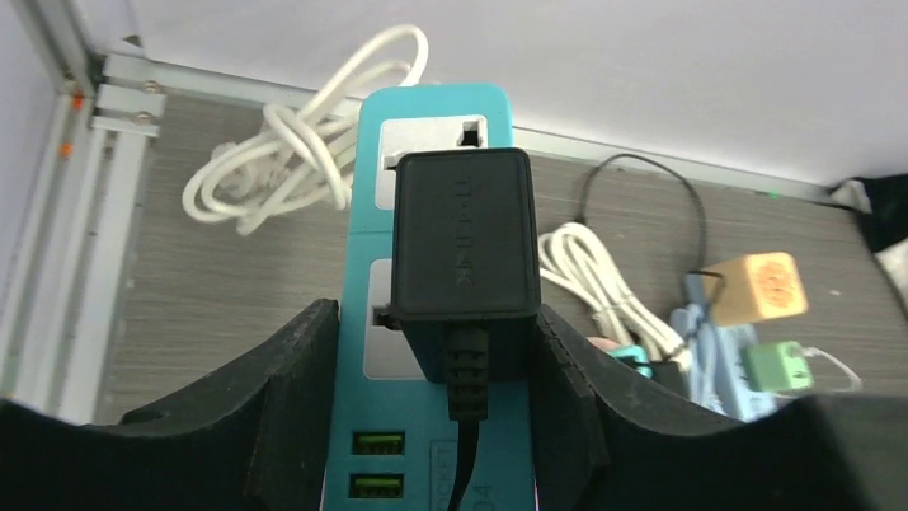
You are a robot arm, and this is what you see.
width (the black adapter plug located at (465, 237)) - 2.6 cm
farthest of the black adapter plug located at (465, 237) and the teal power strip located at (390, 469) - The teal power strip
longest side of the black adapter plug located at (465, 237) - 4.1 cm
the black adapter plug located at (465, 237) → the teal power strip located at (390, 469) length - 6.1 cm
